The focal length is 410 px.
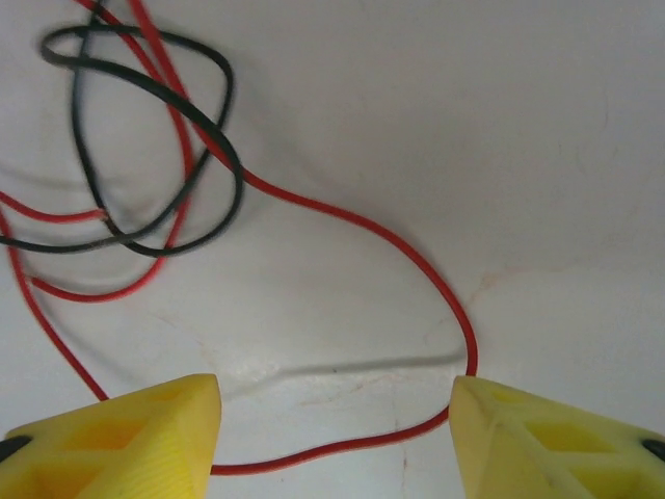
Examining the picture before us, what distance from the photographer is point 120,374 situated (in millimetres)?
171

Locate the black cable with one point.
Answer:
(237, 172)

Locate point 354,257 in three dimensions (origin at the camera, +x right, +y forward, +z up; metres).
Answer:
(0.008, 0.137, -0.003)

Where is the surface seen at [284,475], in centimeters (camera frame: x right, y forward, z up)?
(-1.9, 16.4, -9.2)

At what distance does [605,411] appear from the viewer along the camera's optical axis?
131mm

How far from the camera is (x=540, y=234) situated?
12.3cm

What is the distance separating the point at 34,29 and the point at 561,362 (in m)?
0.213

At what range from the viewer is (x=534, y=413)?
73 millimetres

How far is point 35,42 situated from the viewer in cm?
14.4

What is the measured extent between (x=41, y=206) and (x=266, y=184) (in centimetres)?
9.6

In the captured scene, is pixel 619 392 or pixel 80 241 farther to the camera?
pixel 80 241

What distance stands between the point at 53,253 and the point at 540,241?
180mm

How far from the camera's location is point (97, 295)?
0.164 meters

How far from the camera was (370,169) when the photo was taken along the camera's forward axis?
0.425 ft

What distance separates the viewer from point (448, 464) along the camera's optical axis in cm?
14.7

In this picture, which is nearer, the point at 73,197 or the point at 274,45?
the point at 274,45

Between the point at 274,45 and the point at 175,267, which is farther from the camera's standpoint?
the point at 175,267

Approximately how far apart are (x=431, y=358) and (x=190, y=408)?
8.8 centimetres
